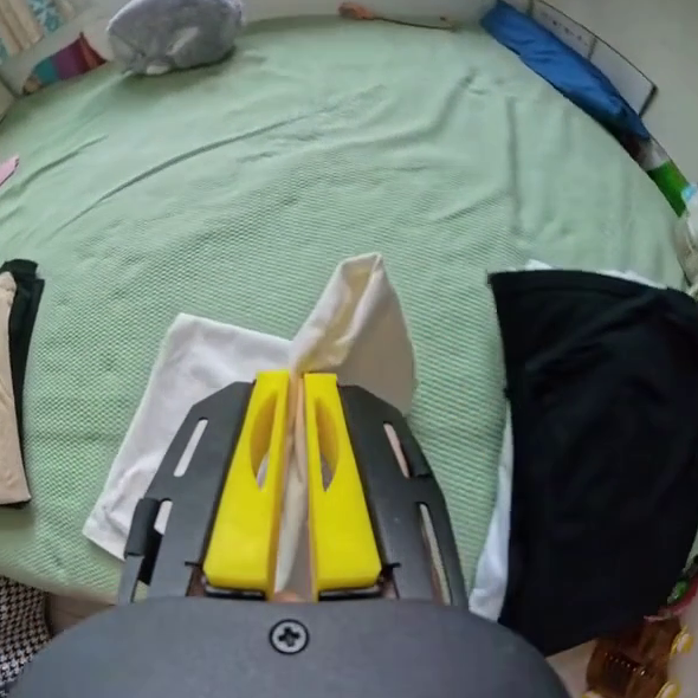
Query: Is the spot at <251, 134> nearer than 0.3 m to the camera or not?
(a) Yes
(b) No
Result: b
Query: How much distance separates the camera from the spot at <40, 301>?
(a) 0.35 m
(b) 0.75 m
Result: a
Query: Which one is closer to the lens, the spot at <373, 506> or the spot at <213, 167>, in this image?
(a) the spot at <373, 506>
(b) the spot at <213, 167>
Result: a
